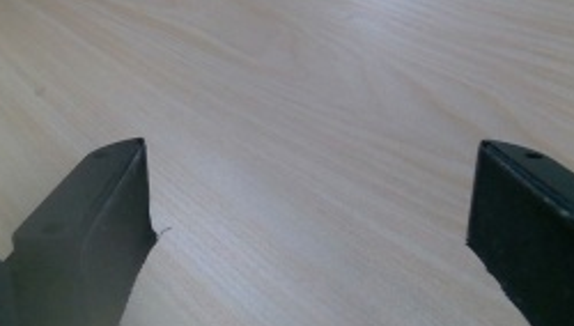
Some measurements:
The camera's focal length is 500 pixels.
- Need depth of the spot at (269,315) from the camera. [mm]
- 159 millimeters
- Tell me if the spot at (283,115) is farther away than the spot at (113,249).
- yes
- For this image, determine the depth of the spot at (565,67). [mm]
- 206 millimeters
- what depth is the spot at (446,145) at
[mm]
- 190 millimeters
